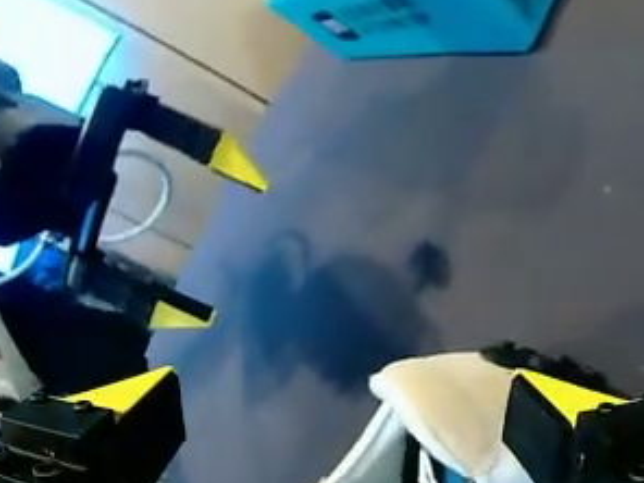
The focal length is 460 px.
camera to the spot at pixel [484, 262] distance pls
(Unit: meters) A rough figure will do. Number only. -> 0.3
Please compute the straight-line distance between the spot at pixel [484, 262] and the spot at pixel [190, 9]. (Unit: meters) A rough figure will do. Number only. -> 1.8
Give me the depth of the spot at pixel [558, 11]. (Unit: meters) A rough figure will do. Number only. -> 0.3
